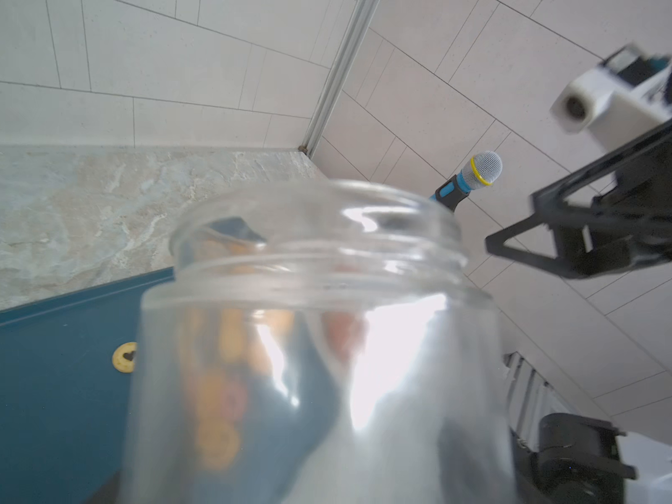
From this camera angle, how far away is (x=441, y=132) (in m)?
0.638

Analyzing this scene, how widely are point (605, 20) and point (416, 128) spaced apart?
304 millimetres

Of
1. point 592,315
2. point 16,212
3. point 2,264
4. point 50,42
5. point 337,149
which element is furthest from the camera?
point 337,149

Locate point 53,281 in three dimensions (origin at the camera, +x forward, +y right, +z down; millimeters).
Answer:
(285, -309, 30)

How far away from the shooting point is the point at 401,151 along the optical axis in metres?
0.697

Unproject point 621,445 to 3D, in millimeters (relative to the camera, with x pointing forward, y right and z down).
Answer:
(304, 293, 187)

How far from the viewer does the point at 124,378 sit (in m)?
0.259

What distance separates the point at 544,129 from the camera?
0.537 metres

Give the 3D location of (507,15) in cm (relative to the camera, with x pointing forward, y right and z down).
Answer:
(53.6, 30.0, -38.9)

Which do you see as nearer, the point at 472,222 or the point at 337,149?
the point at 472,222

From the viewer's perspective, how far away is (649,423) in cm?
53.6

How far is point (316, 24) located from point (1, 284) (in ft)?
2.153

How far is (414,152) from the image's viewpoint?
0.681 metres

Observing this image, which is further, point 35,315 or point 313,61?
point 313,61

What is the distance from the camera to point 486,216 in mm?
618

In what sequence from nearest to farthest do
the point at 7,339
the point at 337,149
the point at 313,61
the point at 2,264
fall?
1. the point at 7,339
2. the point at 2,264
3. the point at 313,61
4. the point at 337,149

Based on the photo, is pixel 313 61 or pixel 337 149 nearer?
pixel 313 61

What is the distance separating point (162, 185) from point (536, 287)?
2.371 feet

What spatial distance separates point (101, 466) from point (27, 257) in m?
0.231

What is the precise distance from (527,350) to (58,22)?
0.939 meters

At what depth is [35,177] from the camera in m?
0.353

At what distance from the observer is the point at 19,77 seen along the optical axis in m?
0.353

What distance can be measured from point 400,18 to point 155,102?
530 millimetres
